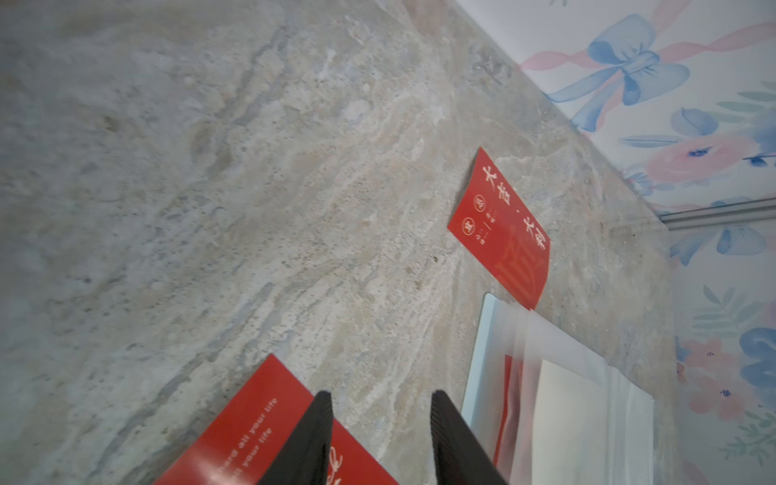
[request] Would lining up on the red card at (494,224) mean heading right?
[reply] yes
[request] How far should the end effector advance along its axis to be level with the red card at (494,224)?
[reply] roughly 6.6in
